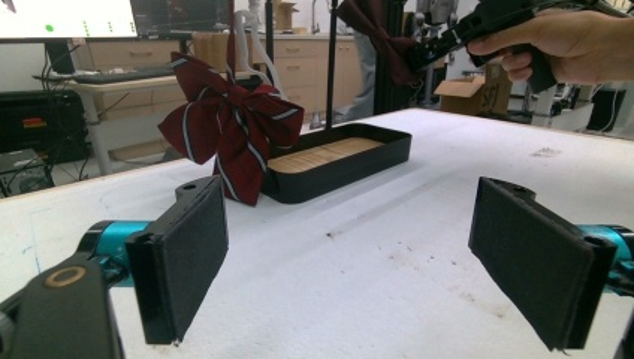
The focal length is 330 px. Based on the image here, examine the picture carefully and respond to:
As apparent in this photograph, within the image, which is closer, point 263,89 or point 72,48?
point 263,89

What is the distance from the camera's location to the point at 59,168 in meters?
2.187

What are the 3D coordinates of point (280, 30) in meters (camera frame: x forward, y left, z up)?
(2.950, 0.337, 1.357)

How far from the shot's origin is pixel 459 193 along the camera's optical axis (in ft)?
1.033

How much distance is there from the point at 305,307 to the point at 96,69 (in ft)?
8.101

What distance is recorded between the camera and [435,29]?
3.331 metres

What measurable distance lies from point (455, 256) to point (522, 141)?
0.345 meters

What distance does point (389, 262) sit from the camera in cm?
21.8

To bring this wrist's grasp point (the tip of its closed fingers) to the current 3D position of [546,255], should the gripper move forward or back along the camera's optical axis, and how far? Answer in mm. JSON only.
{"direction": "back", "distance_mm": 41}

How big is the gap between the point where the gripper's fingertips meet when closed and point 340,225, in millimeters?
153

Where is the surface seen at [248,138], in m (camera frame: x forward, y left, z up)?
(0.298, 0.063, 0.038)

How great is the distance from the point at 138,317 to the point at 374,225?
17.3 cm

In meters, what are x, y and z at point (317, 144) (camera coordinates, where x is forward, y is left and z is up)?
(0.422, -0.001, 0.046)

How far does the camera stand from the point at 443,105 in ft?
7.294

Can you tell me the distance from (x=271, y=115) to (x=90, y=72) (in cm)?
152.9

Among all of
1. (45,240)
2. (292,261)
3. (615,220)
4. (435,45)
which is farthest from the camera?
(435,45)

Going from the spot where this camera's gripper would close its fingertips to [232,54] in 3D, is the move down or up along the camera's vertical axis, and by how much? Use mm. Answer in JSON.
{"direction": "up", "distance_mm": 115}

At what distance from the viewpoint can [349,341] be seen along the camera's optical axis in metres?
0.160

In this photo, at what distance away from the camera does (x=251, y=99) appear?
0.933ft

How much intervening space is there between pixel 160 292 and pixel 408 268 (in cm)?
17.5

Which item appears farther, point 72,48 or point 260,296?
point 72,48

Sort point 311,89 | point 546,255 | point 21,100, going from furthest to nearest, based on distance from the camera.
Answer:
point 311,89
point 21,100
point 546,255

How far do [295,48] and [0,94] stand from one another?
2083 millimetres

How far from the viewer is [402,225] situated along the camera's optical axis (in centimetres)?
26.1

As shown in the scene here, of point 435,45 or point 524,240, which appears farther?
point 435,45

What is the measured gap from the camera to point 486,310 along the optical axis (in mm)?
178

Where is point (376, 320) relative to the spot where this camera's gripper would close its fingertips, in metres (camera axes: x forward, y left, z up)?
(0.058, -0.022, -0.068)
